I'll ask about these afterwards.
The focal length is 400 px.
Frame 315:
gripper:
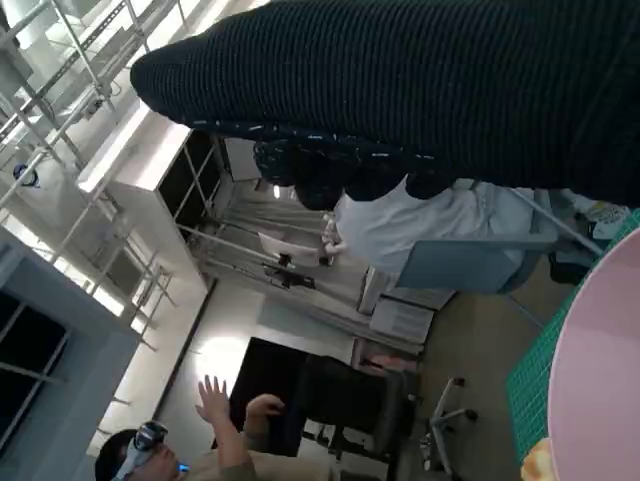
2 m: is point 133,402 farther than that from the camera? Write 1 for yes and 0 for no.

1

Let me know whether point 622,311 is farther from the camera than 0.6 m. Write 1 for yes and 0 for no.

0

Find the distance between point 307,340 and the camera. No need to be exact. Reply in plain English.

Around 4.6 m.

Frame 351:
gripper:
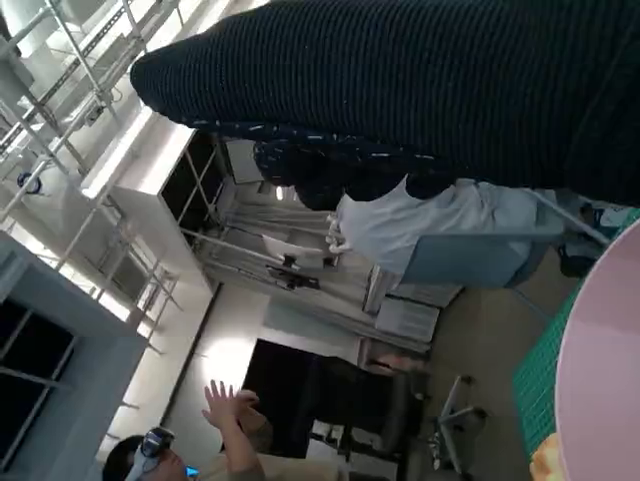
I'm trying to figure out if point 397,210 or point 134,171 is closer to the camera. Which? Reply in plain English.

Point 397,210, by the look of it.

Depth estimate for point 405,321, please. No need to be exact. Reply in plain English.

Depth: 4.1 m.

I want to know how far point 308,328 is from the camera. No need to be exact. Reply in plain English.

Its depth is about 4.6 m.

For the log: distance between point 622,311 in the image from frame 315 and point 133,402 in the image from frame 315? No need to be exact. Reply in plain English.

The distance is about 4.6 m.

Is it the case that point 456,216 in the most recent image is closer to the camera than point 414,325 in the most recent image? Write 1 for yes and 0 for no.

1

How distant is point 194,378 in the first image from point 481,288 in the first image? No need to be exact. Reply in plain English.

Estimated: 3.7 m.

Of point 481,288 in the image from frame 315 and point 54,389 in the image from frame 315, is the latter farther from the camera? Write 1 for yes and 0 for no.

1

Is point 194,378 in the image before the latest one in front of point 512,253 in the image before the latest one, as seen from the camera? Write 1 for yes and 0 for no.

0

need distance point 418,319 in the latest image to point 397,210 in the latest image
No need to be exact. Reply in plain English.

Looks like 3.1 m.

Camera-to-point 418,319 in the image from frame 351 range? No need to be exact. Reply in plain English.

Looks like 4.1 m.

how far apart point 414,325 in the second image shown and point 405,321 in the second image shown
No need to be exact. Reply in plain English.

0.1 m or so.

